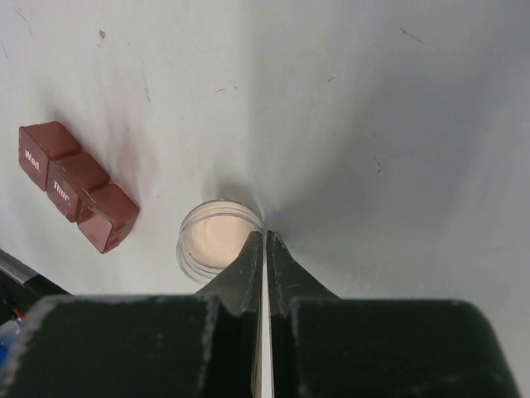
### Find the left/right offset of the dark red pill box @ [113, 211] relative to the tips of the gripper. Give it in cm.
left: 9.1 cm

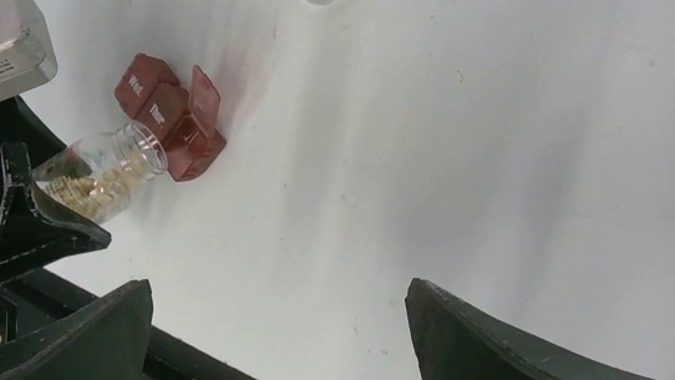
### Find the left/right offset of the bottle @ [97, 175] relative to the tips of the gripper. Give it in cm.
left: 10.6 cm

